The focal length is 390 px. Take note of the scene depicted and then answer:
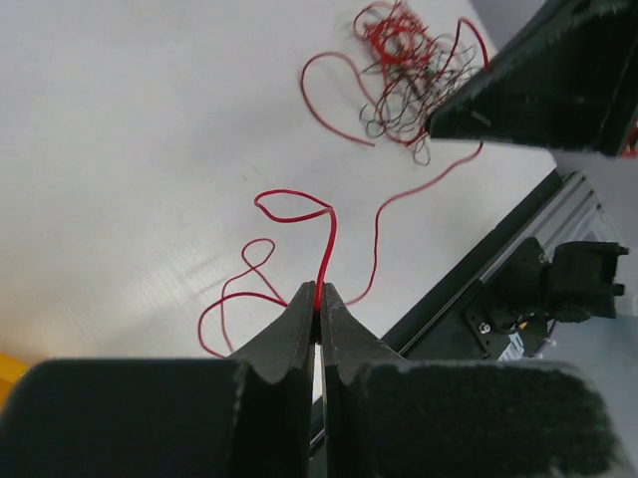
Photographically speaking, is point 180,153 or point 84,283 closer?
point 84,283

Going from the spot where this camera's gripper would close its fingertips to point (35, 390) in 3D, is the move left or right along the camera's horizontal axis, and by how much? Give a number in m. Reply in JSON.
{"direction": "left", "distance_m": 0.022}

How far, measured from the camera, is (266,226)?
40.9 cm

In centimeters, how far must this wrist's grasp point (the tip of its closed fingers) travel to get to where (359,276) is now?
30.4

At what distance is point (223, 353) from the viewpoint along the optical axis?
371mm

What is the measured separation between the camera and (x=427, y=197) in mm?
514

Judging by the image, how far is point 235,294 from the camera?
1.257 ft

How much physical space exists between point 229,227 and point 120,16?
0.229 metres

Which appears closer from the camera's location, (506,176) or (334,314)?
(334,314)

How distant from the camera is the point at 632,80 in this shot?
16.9 centimetres

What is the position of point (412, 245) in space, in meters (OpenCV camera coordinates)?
(0.118, -0.004, 0.490)

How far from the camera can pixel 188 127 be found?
387mm

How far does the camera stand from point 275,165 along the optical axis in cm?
42.3

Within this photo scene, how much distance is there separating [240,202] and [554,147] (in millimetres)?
286

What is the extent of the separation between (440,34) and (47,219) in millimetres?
563

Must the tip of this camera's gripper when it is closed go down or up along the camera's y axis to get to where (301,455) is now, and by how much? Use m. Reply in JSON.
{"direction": "down", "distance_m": 0.019}

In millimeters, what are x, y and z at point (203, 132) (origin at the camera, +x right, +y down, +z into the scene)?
(-115, -116, 393)

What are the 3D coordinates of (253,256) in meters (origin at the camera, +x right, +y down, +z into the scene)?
(-0.065, 0.008, 0.397)

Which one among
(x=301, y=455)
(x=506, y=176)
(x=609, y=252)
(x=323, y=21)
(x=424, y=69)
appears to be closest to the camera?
(x=301, y=455)

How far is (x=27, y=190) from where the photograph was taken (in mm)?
320

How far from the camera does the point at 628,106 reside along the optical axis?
17.2 cm

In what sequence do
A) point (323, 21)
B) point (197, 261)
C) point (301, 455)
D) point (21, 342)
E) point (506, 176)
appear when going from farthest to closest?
point (506, 176), point (323, 21), point (197, 261), point (21, 342), point (301, 455)

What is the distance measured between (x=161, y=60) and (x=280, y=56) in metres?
0.132

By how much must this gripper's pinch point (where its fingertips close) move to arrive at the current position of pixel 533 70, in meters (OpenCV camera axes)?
(0.099, -0.098, 0.024)

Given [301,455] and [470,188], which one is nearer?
[301,455]

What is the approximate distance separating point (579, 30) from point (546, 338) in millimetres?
515

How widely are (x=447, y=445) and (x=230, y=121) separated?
1.372 feet
